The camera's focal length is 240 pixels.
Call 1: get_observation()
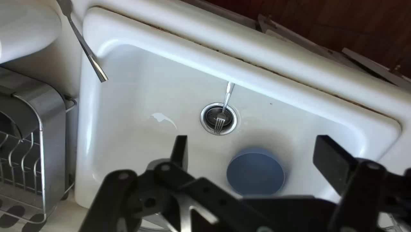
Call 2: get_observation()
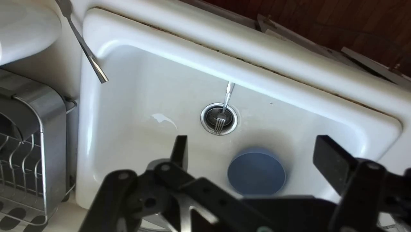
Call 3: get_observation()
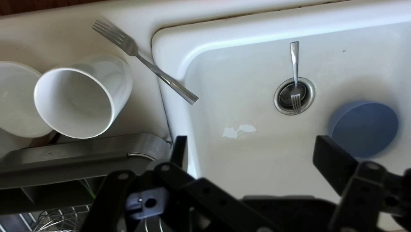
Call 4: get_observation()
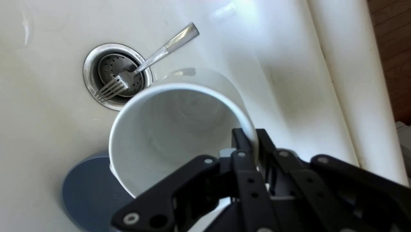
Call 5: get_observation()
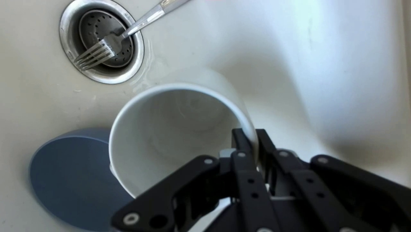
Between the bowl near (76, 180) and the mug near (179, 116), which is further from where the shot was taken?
the bowl
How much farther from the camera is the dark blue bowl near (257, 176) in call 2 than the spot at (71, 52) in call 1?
0.27m
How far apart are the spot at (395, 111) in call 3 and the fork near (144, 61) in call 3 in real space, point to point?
0.67m
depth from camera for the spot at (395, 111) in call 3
0.65m
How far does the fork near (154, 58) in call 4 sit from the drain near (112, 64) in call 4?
0.07m
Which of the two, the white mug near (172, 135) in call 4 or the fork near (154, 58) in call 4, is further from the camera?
the fork
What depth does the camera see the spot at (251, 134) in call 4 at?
0.15m
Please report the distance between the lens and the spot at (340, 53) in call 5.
0.11m
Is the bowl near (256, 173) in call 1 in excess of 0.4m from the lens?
yes
